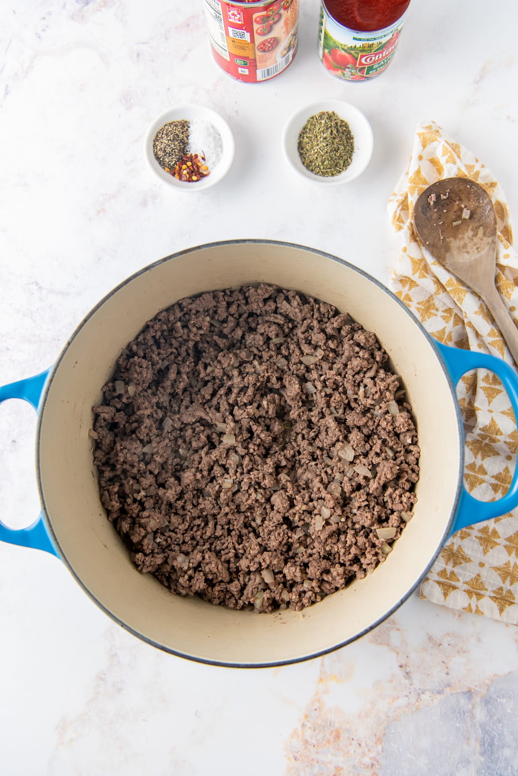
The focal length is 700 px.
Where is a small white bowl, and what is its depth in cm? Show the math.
Location: (192, 116)
Endpoints: (167, 110), (217, 182)
Apparent span = √((217 - 167)² + (182 - 110)²) = 88 px
Actual span ≈ 7.2 cm
Distance = focal length × actual span / apparent span = 700 × 7.2 / 88 = 57.3 cm
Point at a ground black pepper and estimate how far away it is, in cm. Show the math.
Location: (171, 143)
Endpoints: (163, 168), (180, 119)
Apparent span = √((180 - 163)² + (168 - 119)²) = 52 px
Actual span ≈ 4.3 cm
Distance = focal length × actual span / apparent span = 700 × 4.3 / 52 = 57.9 cm
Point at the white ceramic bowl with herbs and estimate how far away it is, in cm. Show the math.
Location: (320, 142)
Endpoints: (282, 135), (372, 147)
Apparent span = √((372 - 282)² + (147 - 135)²) = 91 px
Actual span ≈ 7.3 cm
Distance = focal length × actual span / apparent span = 700 × 7.3 / 91 = 56.2 cm
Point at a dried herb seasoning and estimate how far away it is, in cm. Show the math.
Location: (326, 144)
Endpoints: (324, 110), (327, 177)
Apparent span = √((327 - 324)² + (177 - 110)²) = 67 px
Actual span ≈ 5.4 cm
Distance = focal length × actual span / apparent span = 700 × 5.4 / 67 = 56.4 cm
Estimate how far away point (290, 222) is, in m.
0.574
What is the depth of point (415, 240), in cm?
55.8
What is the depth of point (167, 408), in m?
0.518
